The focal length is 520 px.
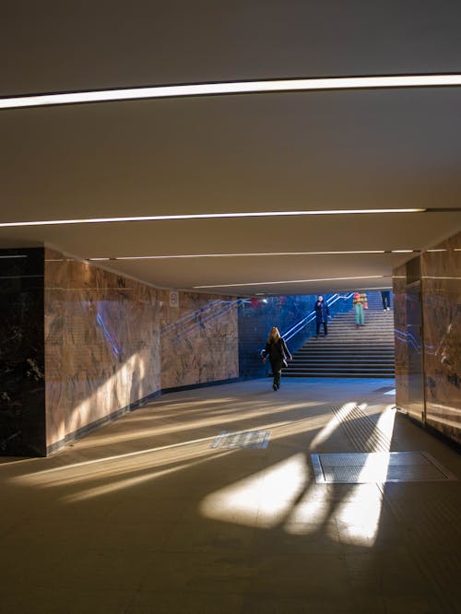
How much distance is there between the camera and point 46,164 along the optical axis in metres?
3.91

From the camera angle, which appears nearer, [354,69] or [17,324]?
[354,69]

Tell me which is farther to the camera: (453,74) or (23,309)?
(23,309)

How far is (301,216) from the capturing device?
5.76 meters

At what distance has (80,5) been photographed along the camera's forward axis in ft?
6.74

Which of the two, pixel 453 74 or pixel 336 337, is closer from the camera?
pixel 453 74

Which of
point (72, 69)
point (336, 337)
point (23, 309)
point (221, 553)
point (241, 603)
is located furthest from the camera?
point (336, 337)

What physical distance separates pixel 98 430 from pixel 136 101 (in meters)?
7.35

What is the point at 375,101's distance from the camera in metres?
2.95

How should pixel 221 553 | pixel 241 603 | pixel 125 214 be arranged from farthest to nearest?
pixel 125 214, pixel 221 553, pixel 241 603

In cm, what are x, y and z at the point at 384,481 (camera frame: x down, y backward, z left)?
(193, -577, -169)

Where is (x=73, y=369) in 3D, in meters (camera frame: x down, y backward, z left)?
(1.00, -8.38, 2.52)

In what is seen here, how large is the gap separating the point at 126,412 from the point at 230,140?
8713 mm

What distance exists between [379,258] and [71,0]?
8312 mm

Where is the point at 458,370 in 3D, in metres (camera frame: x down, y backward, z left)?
(0.85, -7.05, -3.08)

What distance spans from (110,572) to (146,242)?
4.50m

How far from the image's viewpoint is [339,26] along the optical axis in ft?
7.25

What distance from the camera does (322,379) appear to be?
1795cm

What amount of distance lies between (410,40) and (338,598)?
3.18 m

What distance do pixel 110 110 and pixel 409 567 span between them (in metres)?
3.64

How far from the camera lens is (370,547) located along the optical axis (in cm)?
406

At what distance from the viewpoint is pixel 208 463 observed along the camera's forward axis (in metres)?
6.75

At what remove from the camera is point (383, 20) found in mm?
2164
